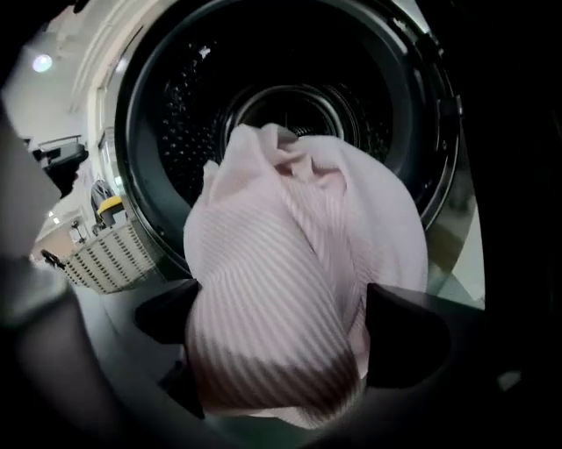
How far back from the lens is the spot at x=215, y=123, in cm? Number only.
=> 42.8
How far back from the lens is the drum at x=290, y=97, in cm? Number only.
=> 40.0
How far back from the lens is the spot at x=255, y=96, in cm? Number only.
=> 39.9
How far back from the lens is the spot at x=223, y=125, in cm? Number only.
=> 44.7
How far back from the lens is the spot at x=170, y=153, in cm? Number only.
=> 28.7
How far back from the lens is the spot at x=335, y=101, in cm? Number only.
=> 36.1
